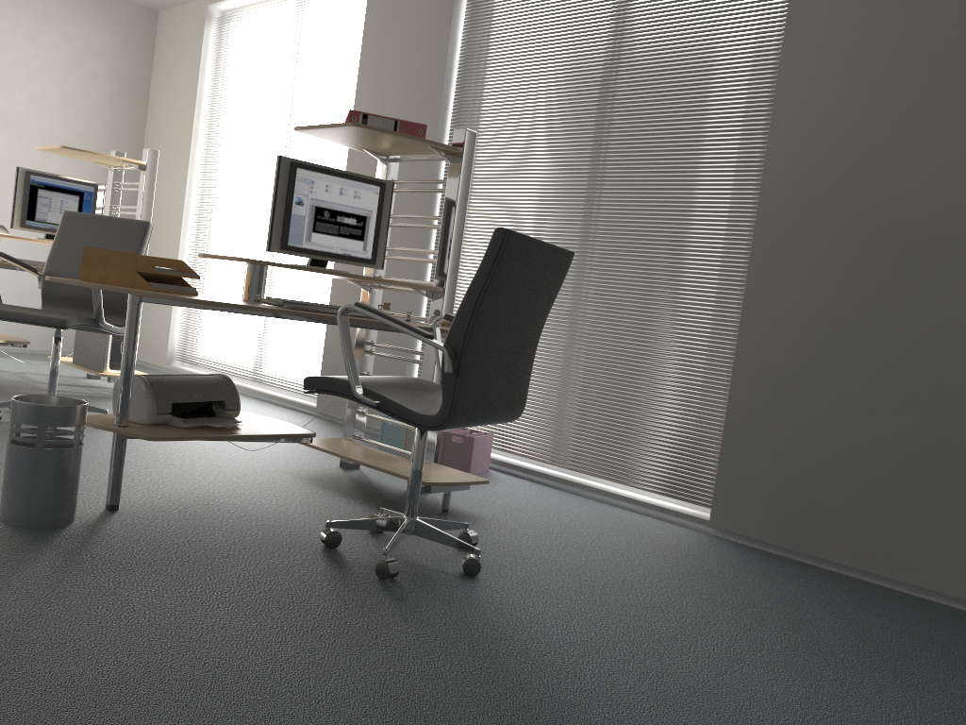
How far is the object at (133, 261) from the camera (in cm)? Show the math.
Endpoints: (82, 256), (193, 271)
Real span ~ 38.6 cm
Span in pixels = sqrt((193 - 82)**2 + (271 - 256)**2) = 112 px
Focal length ~ 840 px
Distance = focal length * real span / span in pixels = 840 * 38.6 / 112 = 289.5 cm
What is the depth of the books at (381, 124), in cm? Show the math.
Endpoints: (347, 114), (426, 131)
Real span ~ 33.9 cm
Span in pixels = sqrt((426 - 347)**2 + (131 - 114)**2) = 81 px
Distance = focal length * real span / span in pixels = 840 * 33.9 / 81 = 351.6 cm
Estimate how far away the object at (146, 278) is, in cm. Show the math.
Endpoints: (79, 277), (194, 288)
Real span ~ 39.5 cm
Span in pixels = sqrt((194 - 79)**2 + (288 - 277)**2) = 116 px
Distance = focal length * real span / span in pixels = 840 * 39.5 / 116 = 286.0 cm
